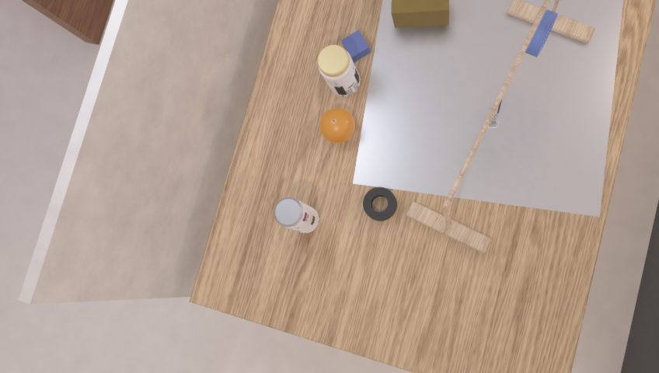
Query: Estimate the distance from the camera to the can at (295, 215). (Unit: cm)
Result: 104.5 centimeters
Query: What depth does the camera see the block at (356, 46) at? (Unit: cm)
Result: 118.5 centimeters
Query: How far is it from the point at (238, 46) over to the block at (356, 46)? (Unit: cm)
Result: 26.3 centimeters
Query: Depth of the point at (455, 235) from the viewer? (Unit: cm)
Result: 110.5 centimeters
Query: Checking: how far is the point at (238, 46) from my camera right now? (Unit: cm)
Result: 127.7 centimeters
